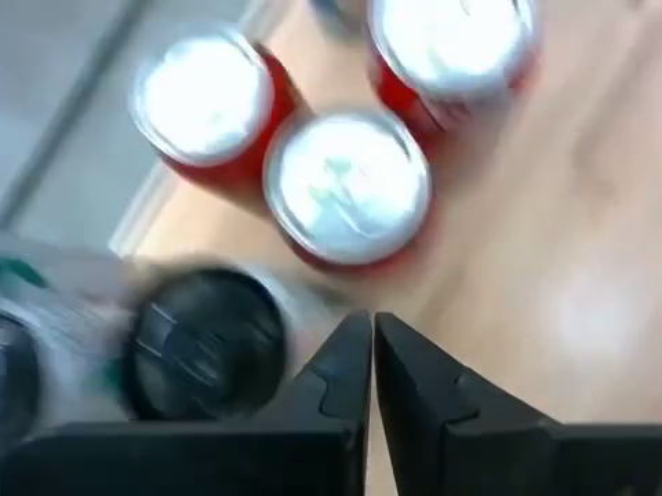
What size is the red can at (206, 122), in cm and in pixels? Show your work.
Actual size ≈ 5.9 cm
Opposite edges: (185, 177), (240, 34)
Size in the image = √((240 − 185)² + (177 − 34)²) = 153 px
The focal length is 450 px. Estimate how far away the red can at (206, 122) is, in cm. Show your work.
Distance from the camera = focal length × actual size ÷ size in the image = 450 × 5.9 ÷ 153 = 17.4 cm
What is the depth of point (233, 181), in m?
0.181
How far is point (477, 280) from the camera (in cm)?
29.9
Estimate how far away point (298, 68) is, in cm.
30.1
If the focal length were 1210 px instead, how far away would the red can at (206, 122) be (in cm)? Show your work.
Distance from the camera = focal length × actual size ÷ size in the image = 1210 × 5.9 ÷ 153 = 46.7 cm
